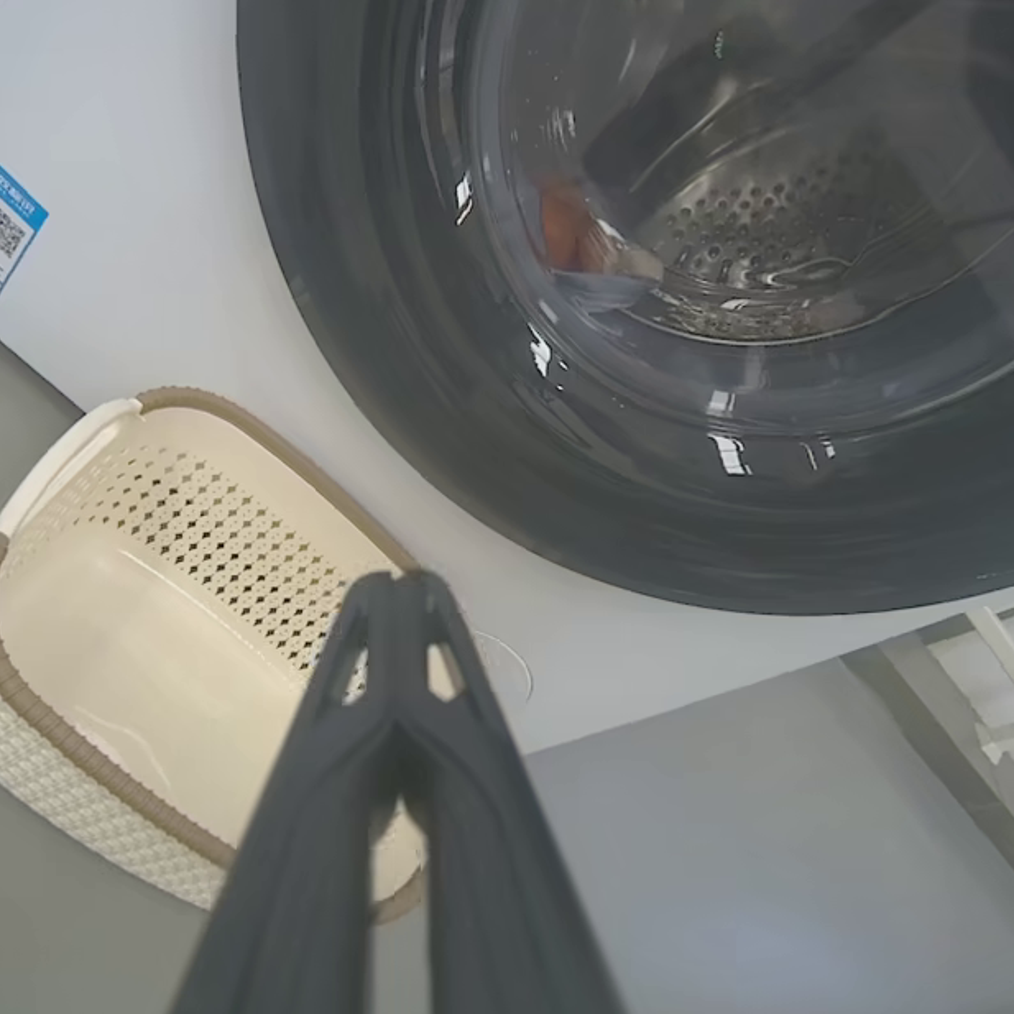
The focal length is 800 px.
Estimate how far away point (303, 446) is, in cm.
49.8
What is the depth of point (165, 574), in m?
0.52
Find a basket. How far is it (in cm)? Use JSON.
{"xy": [176, 556], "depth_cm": 51.8}
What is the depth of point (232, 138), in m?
0.39
